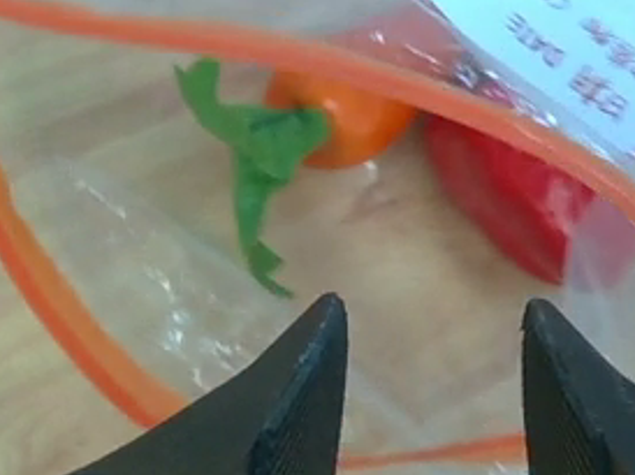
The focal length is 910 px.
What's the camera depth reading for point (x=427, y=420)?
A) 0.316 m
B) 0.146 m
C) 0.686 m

A)

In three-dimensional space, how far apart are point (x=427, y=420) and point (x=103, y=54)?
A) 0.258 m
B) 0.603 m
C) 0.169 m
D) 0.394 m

C)

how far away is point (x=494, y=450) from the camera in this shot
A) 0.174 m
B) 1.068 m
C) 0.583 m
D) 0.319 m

D)

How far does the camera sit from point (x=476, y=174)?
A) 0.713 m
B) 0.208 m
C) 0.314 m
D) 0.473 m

C)

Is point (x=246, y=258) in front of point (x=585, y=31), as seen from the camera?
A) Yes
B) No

B)

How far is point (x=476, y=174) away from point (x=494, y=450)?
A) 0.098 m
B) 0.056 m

A)

